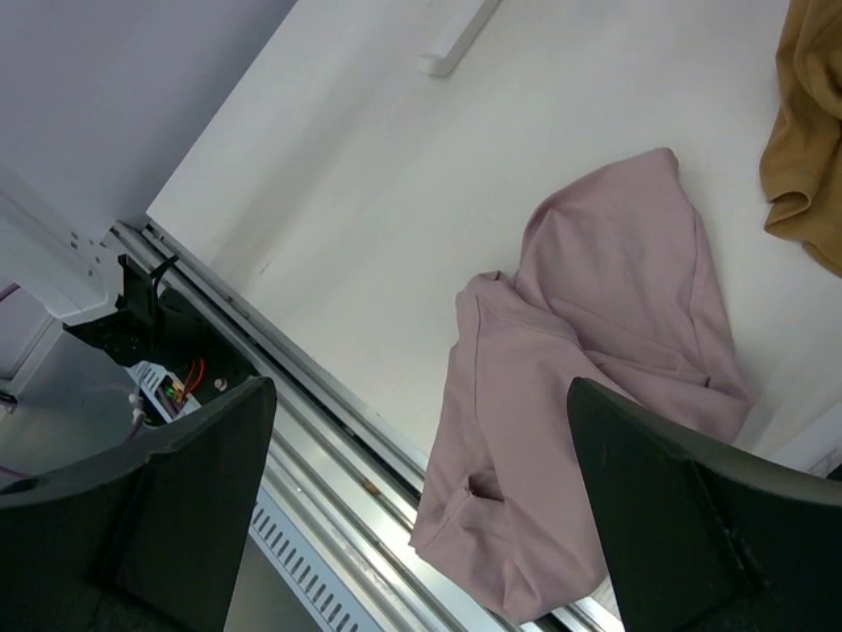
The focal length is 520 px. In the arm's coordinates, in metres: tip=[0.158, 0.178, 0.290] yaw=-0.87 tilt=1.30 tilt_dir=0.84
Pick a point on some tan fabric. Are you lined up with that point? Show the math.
Tan fabric: at (803, 157)
Spot straight below the gripper: (586, 478)
Offset right in the image ≈ 0.182 m
Offset up in the image ≈ 0.208 m
Image right, in the arm's axes = (cos(yaw), sin(yaw)) = (cos(-0.87), sin(-0.87)) = (0.645, -0.764)
Image up, in the arm's axes = (-sin(yaw), cos(yaw)) = (0.764, 0.645)
Move = offset right × image right + offset up × image up = 0.182 × (0.645, -0.764) + 0.208 × (0.764, 0.645) = (0.276, -0.005) m
Target = tip + move = (0.158, 0.178) + (0.276, -0.005) = (0.434, 0.173) m
Distance to move = √(0.276² + (-0.005)²) = 0.276 m
Lined up (within 0.02 m)? 0.276 ≥ 0.02, so no
